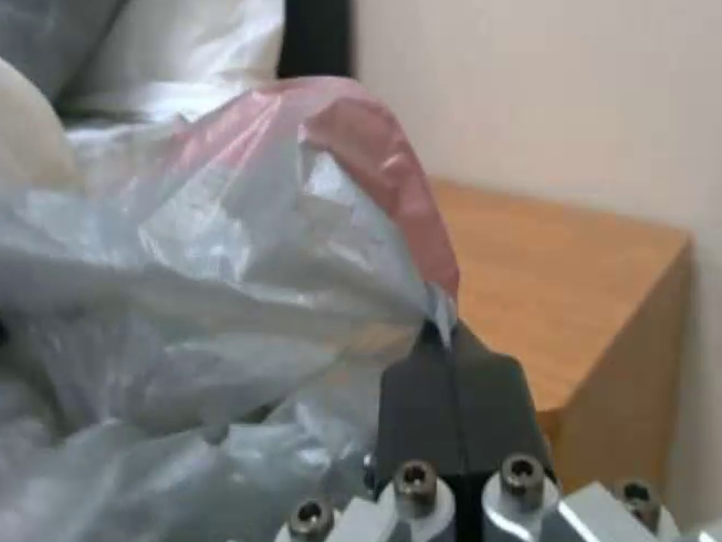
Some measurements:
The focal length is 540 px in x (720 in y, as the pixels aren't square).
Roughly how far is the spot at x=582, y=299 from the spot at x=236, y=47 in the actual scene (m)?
My estimate is 0.482 m.
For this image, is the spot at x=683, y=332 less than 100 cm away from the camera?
yep
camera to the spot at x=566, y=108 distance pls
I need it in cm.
Depth: 60.0 cm.
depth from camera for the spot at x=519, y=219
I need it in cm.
59.1 cm or so.
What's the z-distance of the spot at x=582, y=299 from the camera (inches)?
16.9 in, roughly.
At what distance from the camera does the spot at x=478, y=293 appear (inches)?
17.7 in.
